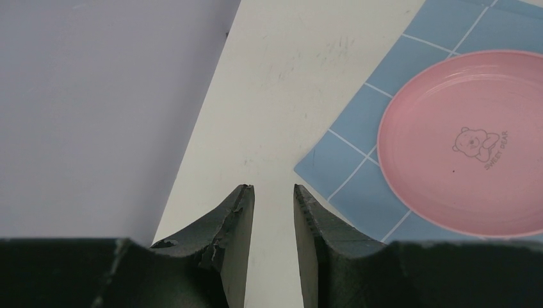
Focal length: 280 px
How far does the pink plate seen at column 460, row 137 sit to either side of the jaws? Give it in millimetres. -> Around 212 mm right.
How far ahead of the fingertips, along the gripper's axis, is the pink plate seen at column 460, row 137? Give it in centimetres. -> Roughly 13.7 cm.
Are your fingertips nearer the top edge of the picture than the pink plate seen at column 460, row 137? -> No.
